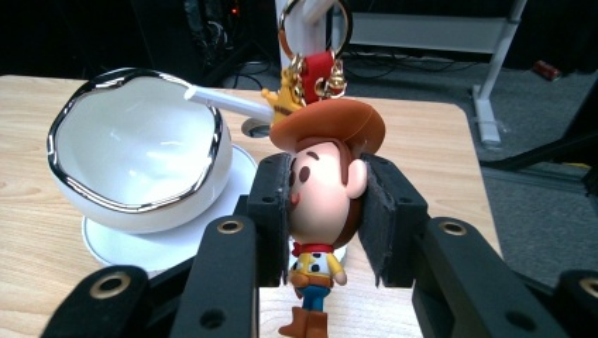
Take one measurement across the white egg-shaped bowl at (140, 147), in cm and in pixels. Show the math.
Physical size ~ 13.0 cm
Opposite edges: (78, 90), (201, 212)
Apparent size = sqrt((201 - 78)**2 + (212 - 90)**2) = 173 px
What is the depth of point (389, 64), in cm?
187.2
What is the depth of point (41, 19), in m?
1.168
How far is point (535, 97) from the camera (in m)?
1.521
